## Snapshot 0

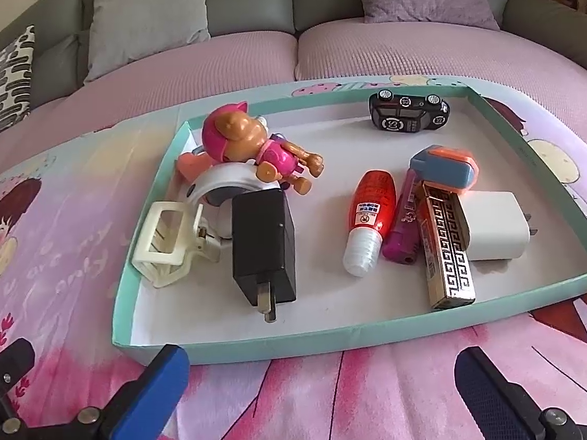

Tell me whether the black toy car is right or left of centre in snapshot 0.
right

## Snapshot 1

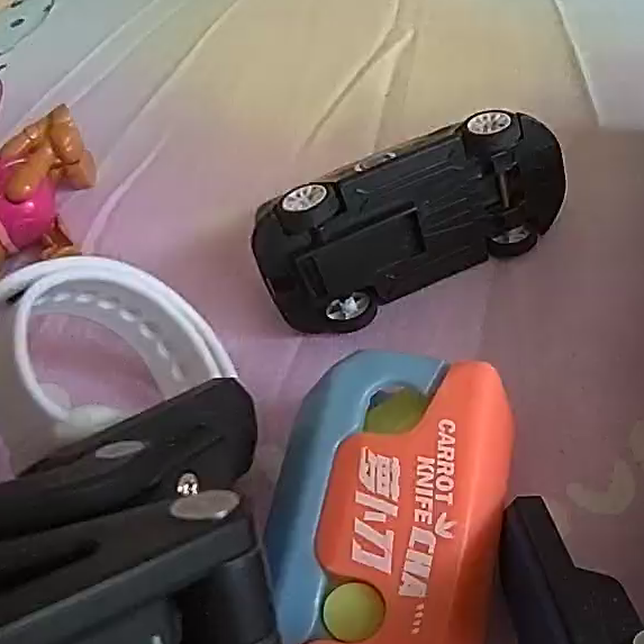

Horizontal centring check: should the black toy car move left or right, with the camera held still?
left

